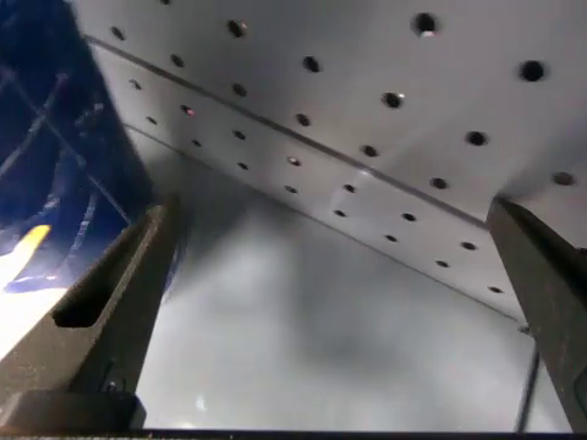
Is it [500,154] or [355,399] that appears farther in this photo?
[355,399]

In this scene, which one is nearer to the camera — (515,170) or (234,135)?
(515,170)

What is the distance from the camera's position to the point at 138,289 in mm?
91

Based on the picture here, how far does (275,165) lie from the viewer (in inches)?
7.06

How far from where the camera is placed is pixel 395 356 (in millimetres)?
181

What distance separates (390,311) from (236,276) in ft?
0.246

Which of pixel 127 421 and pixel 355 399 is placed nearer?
pixel 127 421

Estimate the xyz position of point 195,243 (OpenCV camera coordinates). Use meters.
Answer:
(-0.047, 0.012, 0.196)

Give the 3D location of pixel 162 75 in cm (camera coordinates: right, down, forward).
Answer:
(-5.3, -5.9, 16.5)

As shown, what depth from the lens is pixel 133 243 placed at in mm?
98

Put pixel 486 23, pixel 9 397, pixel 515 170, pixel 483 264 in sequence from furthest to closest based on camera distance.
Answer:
pixel 483 264 → pixel 515 170 → pixel 486 23 → pixel 9 397

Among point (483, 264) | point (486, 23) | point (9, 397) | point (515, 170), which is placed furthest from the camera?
point (483, 264)

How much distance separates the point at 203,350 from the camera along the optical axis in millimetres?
178

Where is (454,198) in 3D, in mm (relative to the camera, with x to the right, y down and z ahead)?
(58, -8, 140)

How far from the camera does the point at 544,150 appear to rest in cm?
10.7

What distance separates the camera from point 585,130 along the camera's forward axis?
0.319 feet

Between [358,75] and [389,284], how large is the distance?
0.110m

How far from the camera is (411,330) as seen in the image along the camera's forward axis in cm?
18.5

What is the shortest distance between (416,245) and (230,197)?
0.094m

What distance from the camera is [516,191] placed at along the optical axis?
124mm

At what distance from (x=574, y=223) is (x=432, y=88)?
0.213 feet

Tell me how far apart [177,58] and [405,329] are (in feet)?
0.501
